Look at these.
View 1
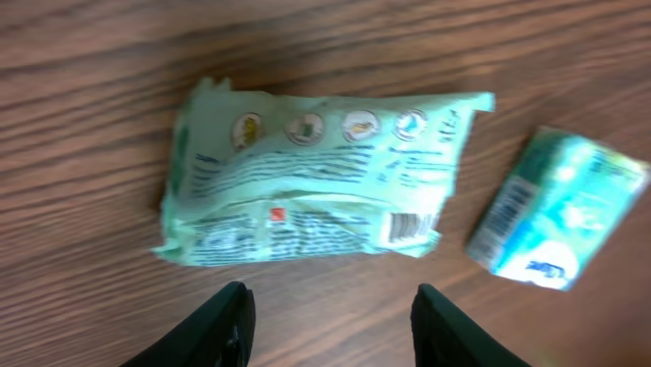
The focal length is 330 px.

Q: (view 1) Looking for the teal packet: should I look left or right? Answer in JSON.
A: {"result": "right"}
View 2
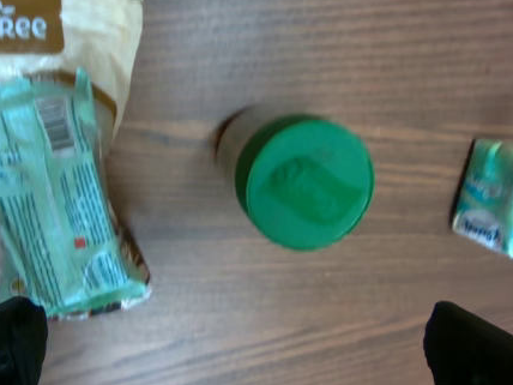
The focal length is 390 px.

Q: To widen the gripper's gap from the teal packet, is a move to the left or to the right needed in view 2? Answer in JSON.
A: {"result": "left"}
